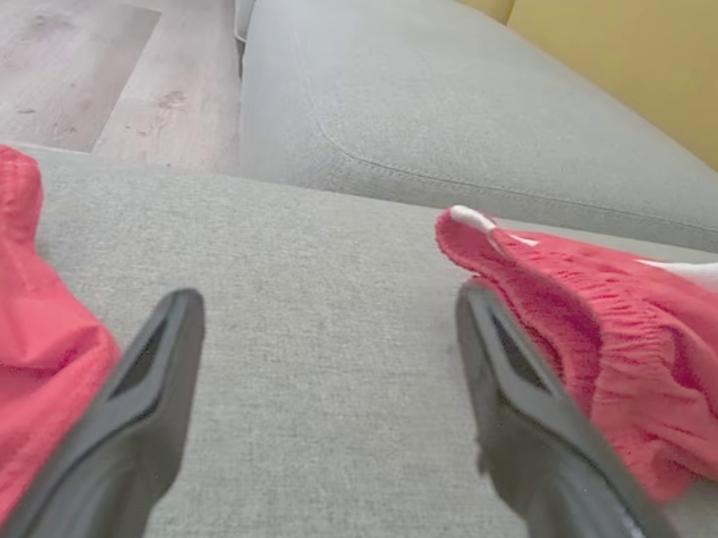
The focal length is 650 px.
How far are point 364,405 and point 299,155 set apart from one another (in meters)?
0.433

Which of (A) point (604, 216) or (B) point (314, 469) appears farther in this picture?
(A) point (604, 216)

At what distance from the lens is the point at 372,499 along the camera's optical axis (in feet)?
0.649

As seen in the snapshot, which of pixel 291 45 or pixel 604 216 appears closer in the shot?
pixel 604 216

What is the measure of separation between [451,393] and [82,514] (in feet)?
0.634

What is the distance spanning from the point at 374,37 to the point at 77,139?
0.640 metres

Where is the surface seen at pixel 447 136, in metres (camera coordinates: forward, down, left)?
(0.634, -0.129, -0.086)

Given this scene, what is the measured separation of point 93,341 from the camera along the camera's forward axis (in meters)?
0.193

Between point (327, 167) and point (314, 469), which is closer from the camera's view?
point (314, 469)

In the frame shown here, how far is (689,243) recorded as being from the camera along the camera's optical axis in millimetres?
670

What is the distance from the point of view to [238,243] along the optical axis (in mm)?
304

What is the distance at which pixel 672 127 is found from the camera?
0.989 meters

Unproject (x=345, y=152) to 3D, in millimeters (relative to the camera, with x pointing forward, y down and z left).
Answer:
(594, -107, 13)

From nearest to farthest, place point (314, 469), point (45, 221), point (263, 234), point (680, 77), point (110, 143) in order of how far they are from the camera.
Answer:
point (314, 469), point (45, 221), point (263, 234), point (680, 77), point (110, 143)

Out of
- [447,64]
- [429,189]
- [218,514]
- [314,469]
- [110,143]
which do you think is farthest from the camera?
[110,143]

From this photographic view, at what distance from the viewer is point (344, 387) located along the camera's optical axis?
23.6 centimetres

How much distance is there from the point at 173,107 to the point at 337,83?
86.3 cm

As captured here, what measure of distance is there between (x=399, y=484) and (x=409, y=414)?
0.107 feet

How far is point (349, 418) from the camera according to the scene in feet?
0.734

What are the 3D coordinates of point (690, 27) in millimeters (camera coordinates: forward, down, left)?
(998, -371, -507)

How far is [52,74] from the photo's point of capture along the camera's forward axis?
1.428 metres

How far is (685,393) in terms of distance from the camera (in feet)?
0.767

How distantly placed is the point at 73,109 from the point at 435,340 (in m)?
1.251
